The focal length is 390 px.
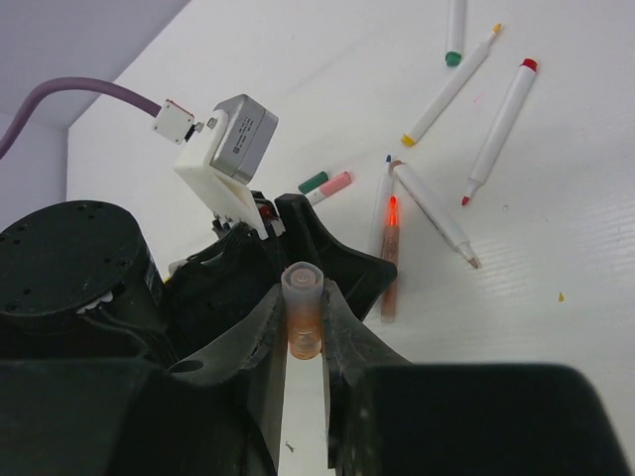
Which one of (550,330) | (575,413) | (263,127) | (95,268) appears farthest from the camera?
(550,330)

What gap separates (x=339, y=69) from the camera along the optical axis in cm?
39.3

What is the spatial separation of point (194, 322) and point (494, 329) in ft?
0.66

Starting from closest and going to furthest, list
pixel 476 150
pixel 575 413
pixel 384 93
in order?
pixel 575 413 < pixel 476 150 < pixel 384 93

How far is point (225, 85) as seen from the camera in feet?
1.68

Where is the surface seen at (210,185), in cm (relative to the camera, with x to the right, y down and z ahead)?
(-5.6, -2.9, 20.4)

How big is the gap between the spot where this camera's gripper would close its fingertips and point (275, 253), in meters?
0.07

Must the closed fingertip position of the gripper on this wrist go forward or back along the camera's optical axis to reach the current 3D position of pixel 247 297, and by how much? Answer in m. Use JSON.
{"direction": "forward", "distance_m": 0.069}

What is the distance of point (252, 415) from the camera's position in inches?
2.53

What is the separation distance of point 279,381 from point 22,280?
10.3cm

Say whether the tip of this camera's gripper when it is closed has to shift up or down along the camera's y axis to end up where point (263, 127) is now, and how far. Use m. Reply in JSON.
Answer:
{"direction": "up", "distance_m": 0.079}

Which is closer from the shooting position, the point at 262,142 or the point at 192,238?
the point at 262,142

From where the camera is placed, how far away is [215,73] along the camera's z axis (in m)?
0.53

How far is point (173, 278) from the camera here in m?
0.21

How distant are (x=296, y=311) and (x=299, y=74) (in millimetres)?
361

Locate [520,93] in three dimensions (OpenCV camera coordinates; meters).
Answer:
(0.144, -0.105, 0.278)

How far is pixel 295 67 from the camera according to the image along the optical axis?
1.421ft

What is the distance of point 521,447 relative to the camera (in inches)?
1.17

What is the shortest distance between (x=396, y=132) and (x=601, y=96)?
0.15 meters

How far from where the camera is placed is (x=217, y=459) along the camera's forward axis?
0.06 m

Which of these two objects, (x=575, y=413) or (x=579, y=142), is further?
(x=579, y=142)

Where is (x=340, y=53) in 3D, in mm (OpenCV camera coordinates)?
(22, -190, 395)

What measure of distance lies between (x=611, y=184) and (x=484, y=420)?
275 mm

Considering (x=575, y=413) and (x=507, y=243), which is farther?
(x=507, y=243)

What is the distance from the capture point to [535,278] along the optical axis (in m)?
0.26

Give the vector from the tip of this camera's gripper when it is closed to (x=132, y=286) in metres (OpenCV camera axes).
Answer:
(-0.066, -0.002, 0.000)

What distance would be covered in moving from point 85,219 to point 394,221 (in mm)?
232
